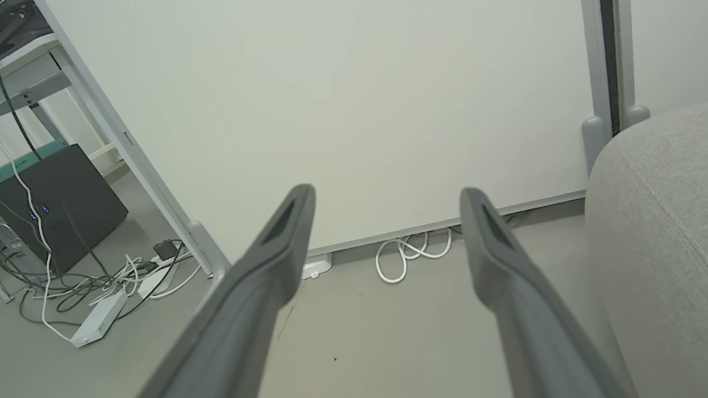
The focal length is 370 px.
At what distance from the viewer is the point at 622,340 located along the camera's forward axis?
0.387 metres

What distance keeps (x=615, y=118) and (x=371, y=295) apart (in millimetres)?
641

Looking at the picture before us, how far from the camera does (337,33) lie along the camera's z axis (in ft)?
2.191

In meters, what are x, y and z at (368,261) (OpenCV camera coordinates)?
(0.037, 0.166, 0.975)

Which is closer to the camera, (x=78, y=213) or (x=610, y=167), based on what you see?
(x=610, y=167)

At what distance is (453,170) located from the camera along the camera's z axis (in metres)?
0.777

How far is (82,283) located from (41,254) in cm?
23.6

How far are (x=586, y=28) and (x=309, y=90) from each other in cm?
52.3

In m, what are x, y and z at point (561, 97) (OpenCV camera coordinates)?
(0.394, -0.193, 0.649)

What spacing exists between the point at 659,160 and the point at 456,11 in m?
0.417

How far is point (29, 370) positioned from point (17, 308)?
61.4cm

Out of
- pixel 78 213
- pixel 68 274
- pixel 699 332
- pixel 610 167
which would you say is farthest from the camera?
pixel 78 213

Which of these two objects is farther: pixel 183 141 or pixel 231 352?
pixel 183 141

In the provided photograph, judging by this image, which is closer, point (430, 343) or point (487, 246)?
point (487, 246)

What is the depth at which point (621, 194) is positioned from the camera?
0.362 m

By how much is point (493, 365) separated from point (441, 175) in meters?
0.382

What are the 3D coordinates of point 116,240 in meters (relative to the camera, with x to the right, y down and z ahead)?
(-1.197, 0.207, 1.951)

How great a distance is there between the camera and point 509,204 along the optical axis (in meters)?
0.796

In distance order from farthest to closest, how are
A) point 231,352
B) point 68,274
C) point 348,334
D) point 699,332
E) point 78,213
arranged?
point 78,213, point 68,274, point 348,334, point 699,332, point 231,352

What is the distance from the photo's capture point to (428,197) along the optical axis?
2.712 ft

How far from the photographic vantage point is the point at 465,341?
66.7cm

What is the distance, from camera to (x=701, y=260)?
0.245m

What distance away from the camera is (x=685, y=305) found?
24.8 cm
